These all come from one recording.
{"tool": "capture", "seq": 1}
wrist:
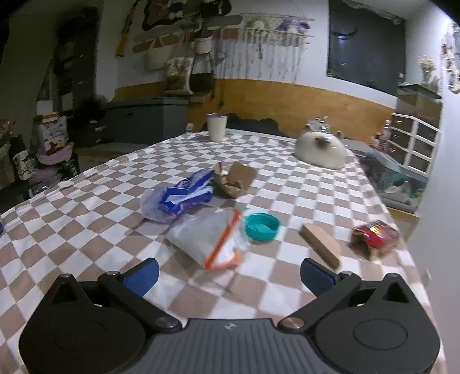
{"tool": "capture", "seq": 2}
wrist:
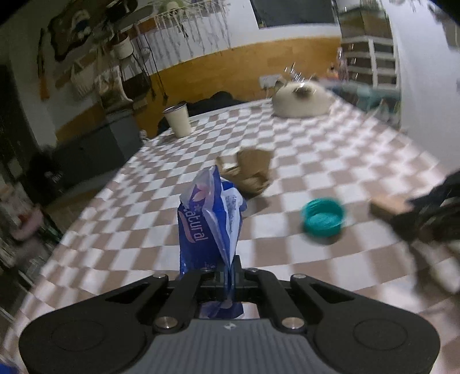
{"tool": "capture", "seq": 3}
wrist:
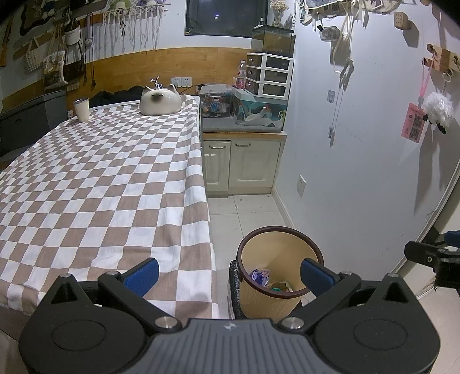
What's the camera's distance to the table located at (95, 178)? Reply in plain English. Close to 38.9cm.
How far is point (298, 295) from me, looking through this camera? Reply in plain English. Approximately 48.2cm.
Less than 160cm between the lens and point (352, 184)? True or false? true
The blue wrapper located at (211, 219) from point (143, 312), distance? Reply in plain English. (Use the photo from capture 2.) ~7.1cm
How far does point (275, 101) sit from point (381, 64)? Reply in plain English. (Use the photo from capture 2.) About 81.4cm apart.
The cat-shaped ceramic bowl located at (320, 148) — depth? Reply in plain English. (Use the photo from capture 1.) I'd estimate 59.4cm.
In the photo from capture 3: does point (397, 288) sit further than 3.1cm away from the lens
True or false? true
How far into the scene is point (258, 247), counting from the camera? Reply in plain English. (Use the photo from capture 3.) 67.6cm or so.
